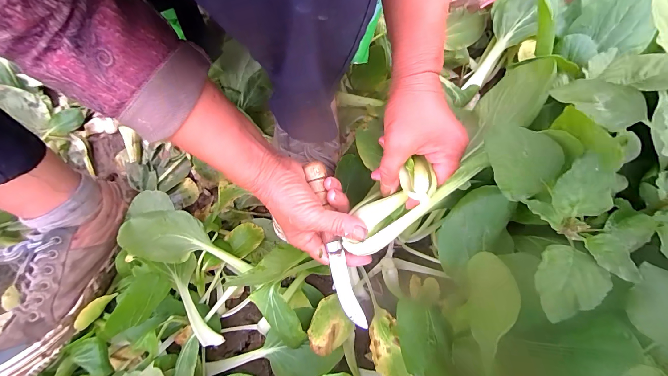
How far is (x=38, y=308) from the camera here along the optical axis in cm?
32.7

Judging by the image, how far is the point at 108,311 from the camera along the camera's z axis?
1.201 ft

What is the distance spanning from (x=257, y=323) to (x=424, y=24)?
36.7 cm

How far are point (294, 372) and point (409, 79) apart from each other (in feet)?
1.069

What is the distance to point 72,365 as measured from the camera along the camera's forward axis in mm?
339

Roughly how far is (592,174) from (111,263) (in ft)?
1.588

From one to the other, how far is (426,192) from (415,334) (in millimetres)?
121

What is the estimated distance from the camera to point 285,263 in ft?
1.151

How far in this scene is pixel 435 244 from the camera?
0.394 meters

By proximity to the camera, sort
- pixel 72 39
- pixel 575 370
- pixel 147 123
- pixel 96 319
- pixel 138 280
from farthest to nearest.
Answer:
pixel 96 319 → pixel 138 280 → pixel 147 123 → pixel 72 39 → pixel 575 370

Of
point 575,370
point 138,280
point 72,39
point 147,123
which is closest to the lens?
point 575,370

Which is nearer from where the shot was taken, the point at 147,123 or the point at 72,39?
the point at 72,39

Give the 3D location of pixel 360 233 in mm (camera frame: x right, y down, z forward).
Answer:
(24, 42, 281)

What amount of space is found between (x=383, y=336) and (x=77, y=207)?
37.4 cm

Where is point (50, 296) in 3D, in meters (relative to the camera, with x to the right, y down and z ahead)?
(-0.309, 0.118, 0.333)

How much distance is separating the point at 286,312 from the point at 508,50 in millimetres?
483

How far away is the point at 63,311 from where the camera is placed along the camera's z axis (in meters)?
0.334

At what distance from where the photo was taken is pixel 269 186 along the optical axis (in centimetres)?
28.4

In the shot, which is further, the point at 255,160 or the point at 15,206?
the point at 15,206

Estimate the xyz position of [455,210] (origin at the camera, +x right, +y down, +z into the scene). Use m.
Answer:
(0.111, 0.021, 0.278)

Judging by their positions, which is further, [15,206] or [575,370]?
[15,206]

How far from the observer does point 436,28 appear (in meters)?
0.262

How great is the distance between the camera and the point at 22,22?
0.183 meters
